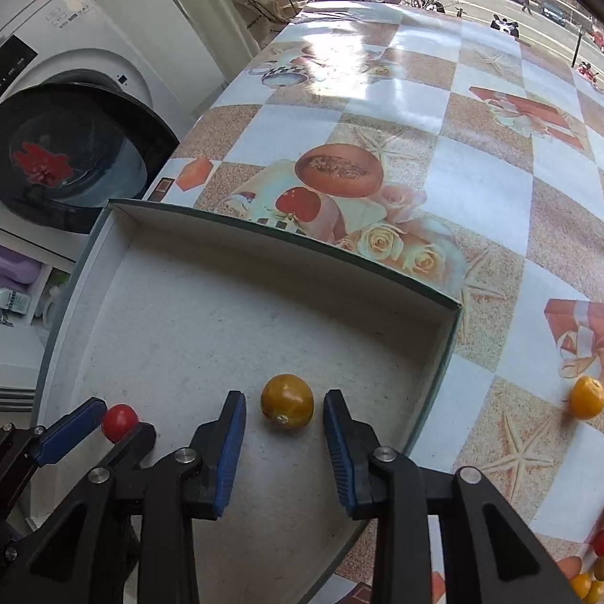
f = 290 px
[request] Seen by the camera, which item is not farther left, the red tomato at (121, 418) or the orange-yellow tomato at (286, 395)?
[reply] the orange-yellow tomato
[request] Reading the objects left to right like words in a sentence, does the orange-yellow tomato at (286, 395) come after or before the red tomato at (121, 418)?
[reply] after
